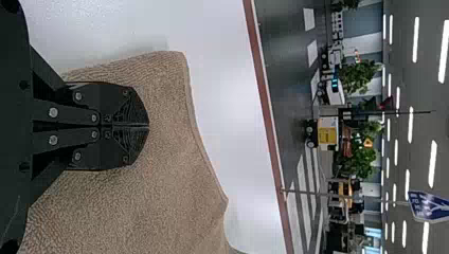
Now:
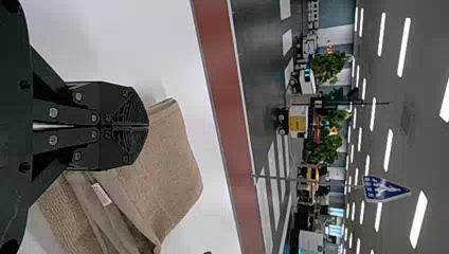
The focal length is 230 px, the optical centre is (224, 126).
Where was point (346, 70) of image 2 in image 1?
[377, 79]
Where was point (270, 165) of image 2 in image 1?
[300, 180]
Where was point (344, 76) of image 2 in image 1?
[375, 86]
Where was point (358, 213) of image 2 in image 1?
[399, 234]
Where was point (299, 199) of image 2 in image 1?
[330, 217]
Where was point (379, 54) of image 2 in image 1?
[414, 60]
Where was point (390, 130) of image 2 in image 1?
[433, 141]
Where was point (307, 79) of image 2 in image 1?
[335, 90]
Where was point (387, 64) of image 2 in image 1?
[424, 70]
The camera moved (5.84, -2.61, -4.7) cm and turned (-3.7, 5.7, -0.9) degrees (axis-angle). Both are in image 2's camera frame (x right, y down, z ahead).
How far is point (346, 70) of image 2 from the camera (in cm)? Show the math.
In image 1: (377, 79)
Lens distortion: small
Without the rotation = (377, 79) rotated by (3.7, -5.7, 0.9) degrees = (349, 69)
Parallax in x = 349 - 346 = 3 px, too small to triangulate
Estimated depth ≈ 805.8 cm
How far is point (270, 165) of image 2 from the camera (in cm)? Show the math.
In image 1: (300, 180)
Lens distortion: small
Without the rotation = (300, 180) rotated by (3.7, -5.7, 0.9) degrees = (274, 164)
Parallax in x = 274 - 270 = 4 px, too small to triangulate
Estimated depth ≈ 478.6 cm
